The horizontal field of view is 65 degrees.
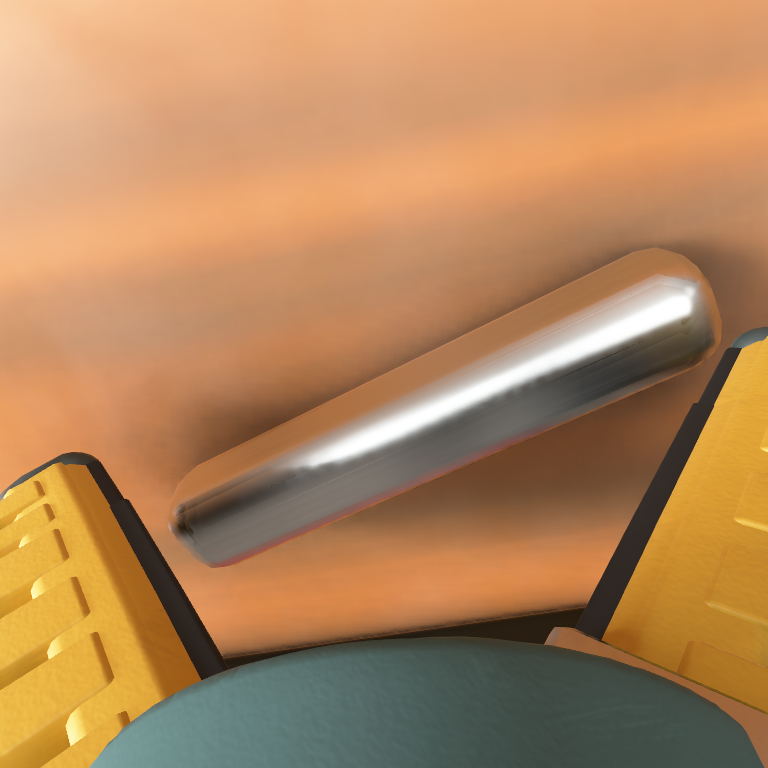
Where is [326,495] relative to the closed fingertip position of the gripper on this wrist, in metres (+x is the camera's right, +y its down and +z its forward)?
(-0.016, 0.008, 0.004)

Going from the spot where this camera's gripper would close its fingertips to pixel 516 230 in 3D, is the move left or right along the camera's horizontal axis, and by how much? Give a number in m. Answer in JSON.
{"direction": "right", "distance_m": 0.021}

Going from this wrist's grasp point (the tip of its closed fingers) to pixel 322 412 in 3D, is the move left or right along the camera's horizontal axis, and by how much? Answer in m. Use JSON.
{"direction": "left", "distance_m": 0.018}

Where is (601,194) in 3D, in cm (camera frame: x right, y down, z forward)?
(4.0, -3.5, 11.2)

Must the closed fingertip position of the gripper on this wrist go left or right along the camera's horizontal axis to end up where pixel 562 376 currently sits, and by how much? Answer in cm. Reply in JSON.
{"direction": "right", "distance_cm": 2.7}

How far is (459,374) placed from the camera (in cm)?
11.2

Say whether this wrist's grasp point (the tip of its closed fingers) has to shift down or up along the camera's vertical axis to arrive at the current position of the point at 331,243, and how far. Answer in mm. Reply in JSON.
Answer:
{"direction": "up", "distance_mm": 42}

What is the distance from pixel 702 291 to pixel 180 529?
11.1 centimetres

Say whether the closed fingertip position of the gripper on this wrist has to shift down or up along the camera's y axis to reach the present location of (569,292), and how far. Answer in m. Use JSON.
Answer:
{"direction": "up", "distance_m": 0.031}

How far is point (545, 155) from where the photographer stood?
0.356 feet

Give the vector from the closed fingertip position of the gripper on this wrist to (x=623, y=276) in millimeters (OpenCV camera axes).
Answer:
(38, -33, -10)

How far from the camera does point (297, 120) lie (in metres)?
0.105

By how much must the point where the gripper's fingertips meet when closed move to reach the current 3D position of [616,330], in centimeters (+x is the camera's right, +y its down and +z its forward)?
(3.5, -2.4, -1.4)

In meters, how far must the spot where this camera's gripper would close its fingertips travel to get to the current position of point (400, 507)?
0.039

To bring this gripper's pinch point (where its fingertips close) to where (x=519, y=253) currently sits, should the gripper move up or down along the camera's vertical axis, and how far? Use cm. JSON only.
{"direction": "up", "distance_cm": 4.0}

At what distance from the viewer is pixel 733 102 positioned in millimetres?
104

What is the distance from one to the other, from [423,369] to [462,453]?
0.018m

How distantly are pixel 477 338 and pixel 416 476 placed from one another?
0.030 metres

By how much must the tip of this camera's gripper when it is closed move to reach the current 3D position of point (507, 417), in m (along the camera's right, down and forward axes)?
(0.018, -0.008, -0.006)

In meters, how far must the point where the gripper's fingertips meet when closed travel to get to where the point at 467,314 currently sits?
0.032
